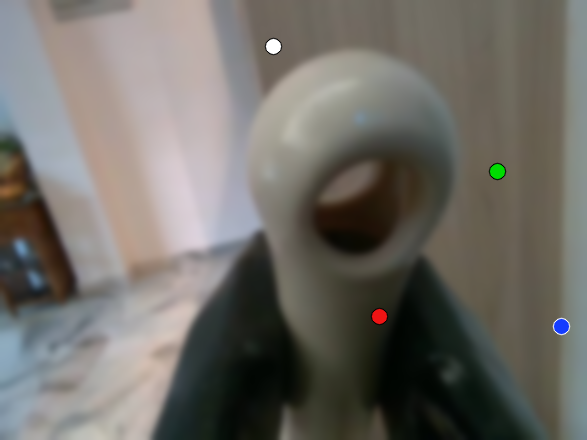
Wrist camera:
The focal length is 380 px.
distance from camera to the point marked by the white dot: 49.0 cm.
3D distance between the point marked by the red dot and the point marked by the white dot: 49.5 cm.
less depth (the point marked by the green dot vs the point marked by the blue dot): The point marked by the green dot.
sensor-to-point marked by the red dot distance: 6.0 cm.
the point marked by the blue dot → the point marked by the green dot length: 33.2 cm.
